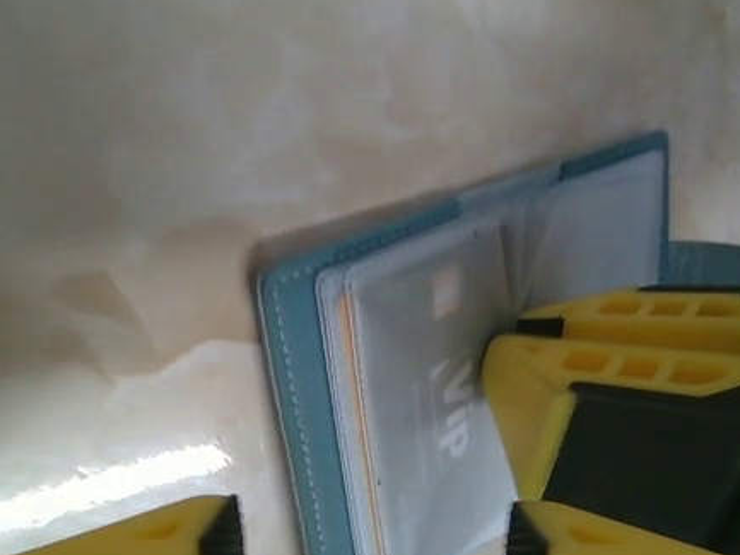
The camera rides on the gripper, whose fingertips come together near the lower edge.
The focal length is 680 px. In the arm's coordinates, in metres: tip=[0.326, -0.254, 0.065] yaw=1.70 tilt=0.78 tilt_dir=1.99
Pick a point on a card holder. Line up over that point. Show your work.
Card holder: pixel (293, 415)
Where the gripper would land: (194, 416)
Gap right in the image: about 0.021 m
Gap up in the image: about -0.005 m
Image right, in the arm's axes = (cos(yaw), sin(yaw)) = (cos(1.70), sin(1.70)) = (-0.129, 0.992)
Image up, in the arm's axes = (-sin(yaw), cos(yaw)) = (-0.992, -0.129)
Move = gap right * image right + gap up * image up = 0.021 * (-0.129, 0.992) + (-0.005) * (-0.992, -0.129) = (0.002, 0.021) m
New position = tip + move = (0.326, -0.254) + (0.002, 0.021) = (0.328, -0.233) m
Distance to move = sqrt(0.002^2 + 0.021^2) = 0.021 m
Lined up to begin with (within 0.02 m)? 0.021 >= 0.02, so no
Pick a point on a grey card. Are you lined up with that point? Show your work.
Grey card: pixel (438, 374)
Where the gripper would land: (194, 416)
Gap right in the image: about 0.061 m
Gap up in the image: about -0.005 m, after correcting for the viewing angle (in raw pixels, the point is above the landing spot)
Image right, in the arm's axes = (cos(yaw), sin(yaw)) = (cos(1.70), sin(1.70)) = (-0.129, 0.992)
Image up, in the arm's axes = (-sin(yaw), cos(yaw)) = (-0.992, -0.129)
Move = gap right * image right + gap up * image up = 0.061 * (-0.129, 0.992) + (-0.005) * (-0.992, -0.129) = (-0.003, 0.061) m
New position = tip + move = (0.326, -0.254) + (-0.003, 0.061) = (0.323, -0.193) m
Distance to move = sqrt((-0.003)^2 + 0.061^2) = 0.061 m
Lined up (within 0.02 m)? 0.061 >= 0.02, so no
